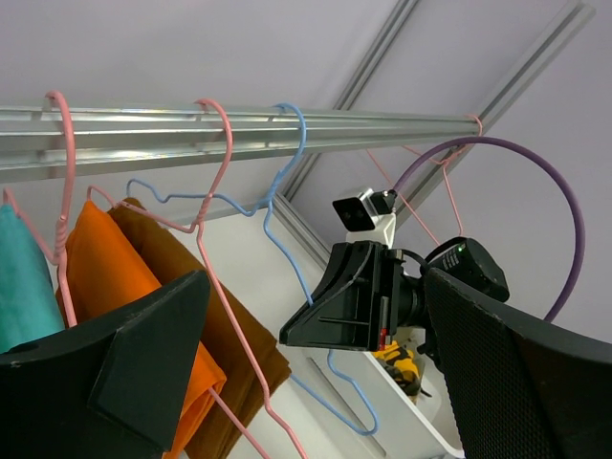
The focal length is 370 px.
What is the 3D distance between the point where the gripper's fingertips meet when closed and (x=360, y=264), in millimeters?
199

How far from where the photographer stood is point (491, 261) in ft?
1.25

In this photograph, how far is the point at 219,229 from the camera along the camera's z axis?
90.1 cm

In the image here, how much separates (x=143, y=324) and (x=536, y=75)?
74.0 cm

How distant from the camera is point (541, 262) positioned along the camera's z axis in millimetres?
738

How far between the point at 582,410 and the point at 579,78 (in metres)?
0.77

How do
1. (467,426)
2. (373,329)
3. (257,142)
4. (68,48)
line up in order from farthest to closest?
(68,48)
(373,329)
(257,142)
(467,426)

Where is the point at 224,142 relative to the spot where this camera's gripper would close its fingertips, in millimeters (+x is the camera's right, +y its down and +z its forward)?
(-62, -80, 113)

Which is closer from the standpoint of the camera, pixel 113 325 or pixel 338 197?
pixel 113 325

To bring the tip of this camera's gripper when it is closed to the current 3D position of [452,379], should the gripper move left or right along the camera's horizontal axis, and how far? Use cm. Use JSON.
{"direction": "right", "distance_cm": 4.4}

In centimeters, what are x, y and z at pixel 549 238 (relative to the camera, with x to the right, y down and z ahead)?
(46.4, 1.7, 72.0)

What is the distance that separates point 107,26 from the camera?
1.516ft

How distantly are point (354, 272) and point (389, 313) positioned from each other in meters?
0.05

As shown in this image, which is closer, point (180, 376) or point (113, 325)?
point (113, 325)

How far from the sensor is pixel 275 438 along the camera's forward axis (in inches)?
24.86

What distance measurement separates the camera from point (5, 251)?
34.7cm

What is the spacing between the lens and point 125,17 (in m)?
0.47

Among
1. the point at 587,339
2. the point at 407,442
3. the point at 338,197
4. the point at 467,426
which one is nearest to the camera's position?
the point at 587,339

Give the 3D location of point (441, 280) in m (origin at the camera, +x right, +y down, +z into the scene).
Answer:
(0.045, 0.017, 0.129)

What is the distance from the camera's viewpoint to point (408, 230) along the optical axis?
91.0 cm

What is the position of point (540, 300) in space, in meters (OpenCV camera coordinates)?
(0.469, 0.144, 0.756)

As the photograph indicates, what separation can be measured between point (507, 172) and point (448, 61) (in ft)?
0.87

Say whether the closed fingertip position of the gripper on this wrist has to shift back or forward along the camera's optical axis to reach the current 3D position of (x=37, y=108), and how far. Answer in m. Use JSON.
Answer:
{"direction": "forward", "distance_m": 0.029}

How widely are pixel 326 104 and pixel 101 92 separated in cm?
53.5

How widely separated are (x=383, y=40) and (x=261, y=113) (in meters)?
0.69

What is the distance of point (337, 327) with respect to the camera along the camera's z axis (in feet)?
1.09
